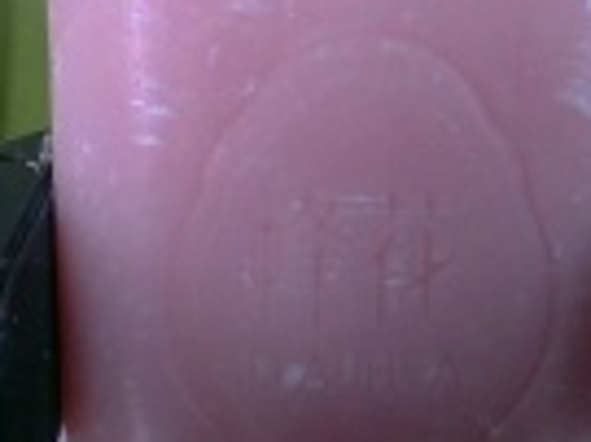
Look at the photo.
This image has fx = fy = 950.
What's the 3D distance pixel (137,269) to pixel (269,203)? Answer in centimetres.
about 1.2 centimeters
Any idea how far pixel (10,124) is from pixel (225,247)? Answer in centimetres.
about 9.6 centimeters
What is the range offset of pixel (10,124) behind pixel (137,89)? Answer in centimetres.
about 8.6 centimeters
what is distance of pixel (225,247) to the camera
Answer in centimetres.
about 7.4 centimeters
So how far away from us is pixel (466,356) in this picture? Answer in centimetres.
about 7.6 centimeters
